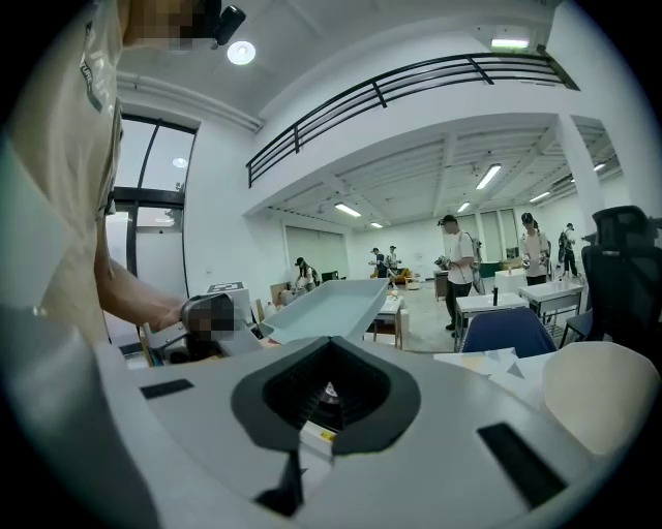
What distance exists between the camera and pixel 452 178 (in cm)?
260.1

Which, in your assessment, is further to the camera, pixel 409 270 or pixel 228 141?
pixel 409 270

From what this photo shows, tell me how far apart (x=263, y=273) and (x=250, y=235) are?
2.888ft

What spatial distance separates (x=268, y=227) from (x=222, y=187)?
4.374 feet

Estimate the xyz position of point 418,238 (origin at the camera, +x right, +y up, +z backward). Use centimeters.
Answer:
(301.3, 74.8, -496.4)

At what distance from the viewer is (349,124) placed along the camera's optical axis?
157.1 cm

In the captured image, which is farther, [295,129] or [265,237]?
[265,237]

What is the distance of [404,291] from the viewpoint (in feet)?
15.16

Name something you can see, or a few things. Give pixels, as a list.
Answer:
- pan (332, 308)

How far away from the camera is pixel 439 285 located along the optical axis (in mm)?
3368

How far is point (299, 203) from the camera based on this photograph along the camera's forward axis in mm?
3544

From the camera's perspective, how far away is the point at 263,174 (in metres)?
2.79

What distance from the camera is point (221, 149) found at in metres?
2.58

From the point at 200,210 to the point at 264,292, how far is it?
211.5 cm

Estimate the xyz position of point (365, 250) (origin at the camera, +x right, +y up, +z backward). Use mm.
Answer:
(1290, 346, -5744)

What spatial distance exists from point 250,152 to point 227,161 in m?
0.74

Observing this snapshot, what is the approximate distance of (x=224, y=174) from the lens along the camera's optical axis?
2666 millimetres

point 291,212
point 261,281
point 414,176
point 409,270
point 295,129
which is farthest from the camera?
point 409,270
